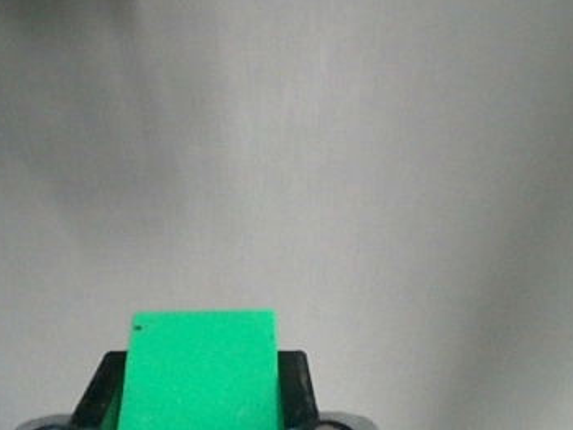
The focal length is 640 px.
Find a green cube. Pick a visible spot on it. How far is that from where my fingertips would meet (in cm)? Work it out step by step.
Where the fingertips would meet: pixel (206, 414), depth: about 16.4 cm
Green cube: pixel (199, 429), depth: about 12.9 cm
Forward = object depth - fingertip depth = 12.9 - 16.4 = -3.5 cm
Right of the fingertips: about 0.1 cm
Down from the fingertips: about -1.0 cm
Distance = sqrt(forward^2 + right^2 + down^2) = sqrt((-3.5)^2 + 0.1^2 + (-1.0)^2) = 3.6 cm
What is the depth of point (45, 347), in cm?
31.6
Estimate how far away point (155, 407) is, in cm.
13.3
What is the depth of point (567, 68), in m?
0.244
